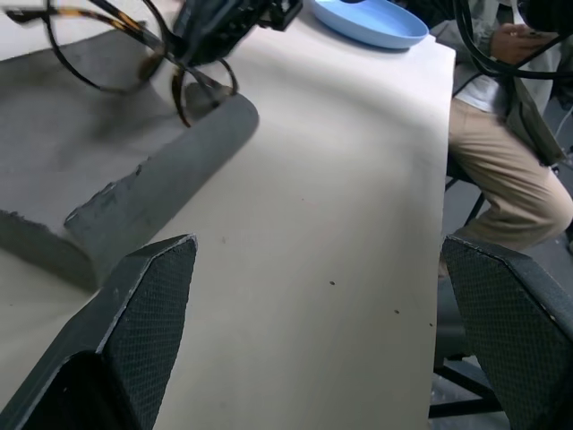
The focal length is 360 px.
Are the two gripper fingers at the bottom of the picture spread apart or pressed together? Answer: They are spread wide apart.
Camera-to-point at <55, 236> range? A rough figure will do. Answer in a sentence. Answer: The camera sees the point at <55, 236> at a depth of 5 inches.
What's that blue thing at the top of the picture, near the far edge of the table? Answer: A light blue plate or shallow dish
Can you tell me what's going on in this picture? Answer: A gripper with two dark, textured fingers is held over a pale table. A grey piece with a thick rounded edge lies on the left, with dark cables and part of another device above it. Someone in tan trousers is sitting beyond the table on the right.
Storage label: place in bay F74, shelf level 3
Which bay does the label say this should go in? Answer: Bay F74
